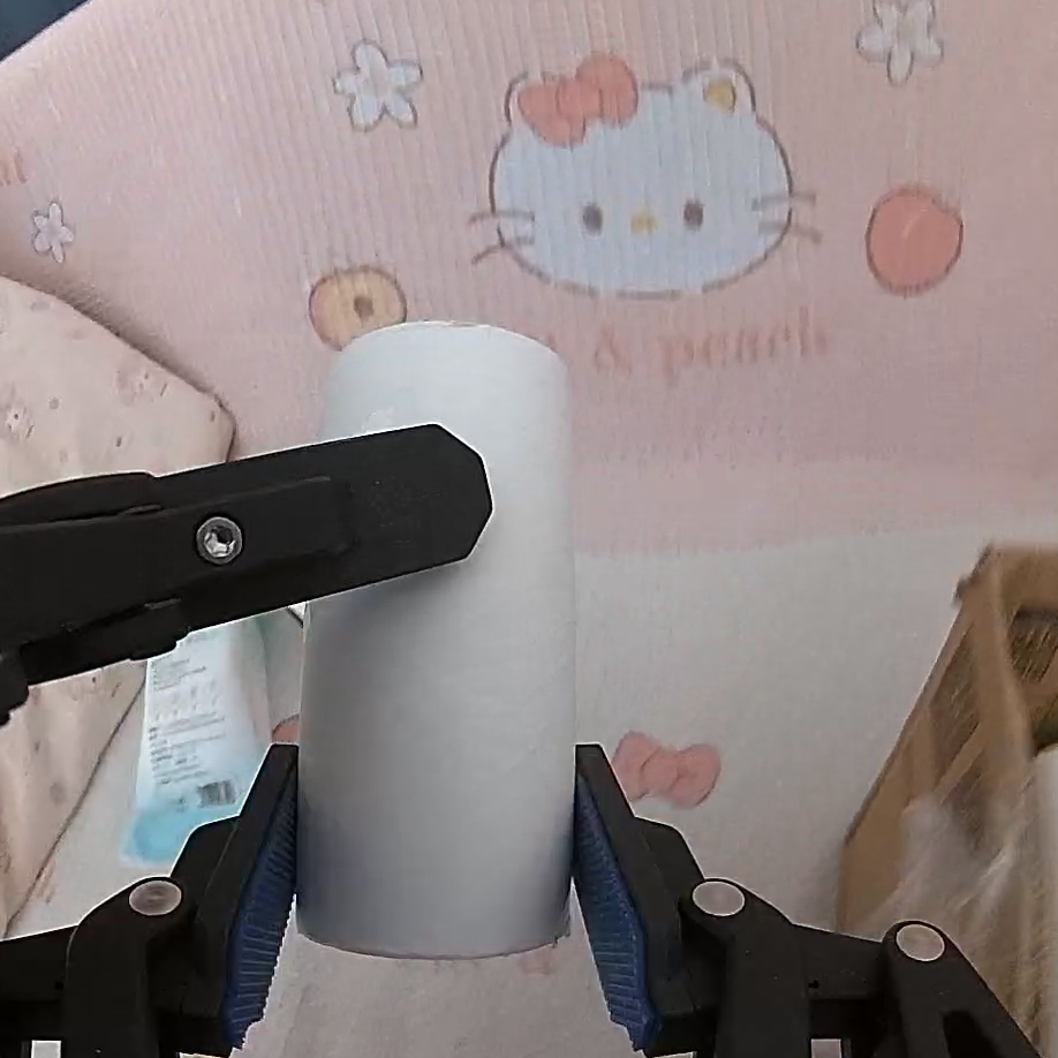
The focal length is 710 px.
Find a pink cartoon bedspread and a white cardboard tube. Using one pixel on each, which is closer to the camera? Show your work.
Pink cartoon bedspread: at (894, 180), depth ≈ 28.5 cm
White cardboard tube: at (439, 685), depth ≈ 9.5 cm
Comparison: 9.5 < 28.5
Closer to the camera: white cardboard tube
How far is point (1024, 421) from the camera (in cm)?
31.1
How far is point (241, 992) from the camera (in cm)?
6.8
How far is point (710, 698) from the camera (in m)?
0.330
